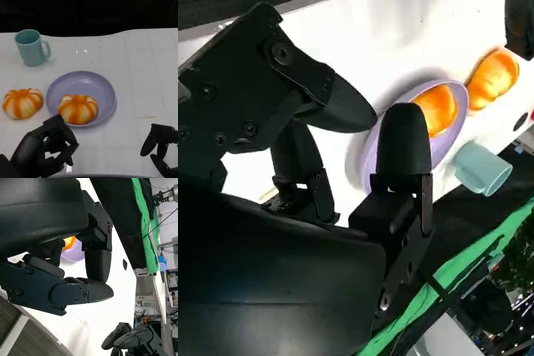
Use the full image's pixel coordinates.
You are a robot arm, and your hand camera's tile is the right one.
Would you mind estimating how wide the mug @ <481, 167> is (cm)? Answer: 11.6 cm
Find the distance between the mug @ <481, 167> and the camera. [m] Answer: 0.565 m
